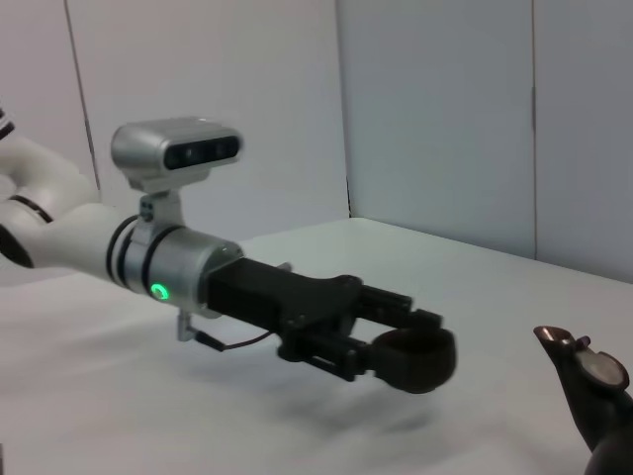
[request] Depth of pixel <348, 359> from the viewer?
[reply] Approximately 342 millimeters.
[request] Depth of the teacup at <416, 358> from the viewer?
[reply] Approximately 337 millimeters.
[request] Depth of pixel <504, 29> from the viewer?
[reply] Approximately 692 millimeters.
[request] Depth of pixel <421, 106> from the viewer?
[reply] Approximately 837 millimeters.
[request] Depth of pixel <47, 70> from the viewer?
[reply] Approximately 768 millimeters.
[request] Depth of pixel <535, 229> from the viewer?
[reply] Approximately 720 millimeters.
